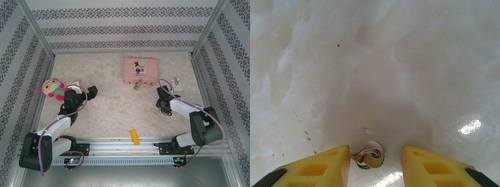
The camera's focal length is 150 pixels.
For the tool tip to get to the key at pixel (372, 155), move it 0.1 inches left, 0.1 inches down and 0.0 inches forward.
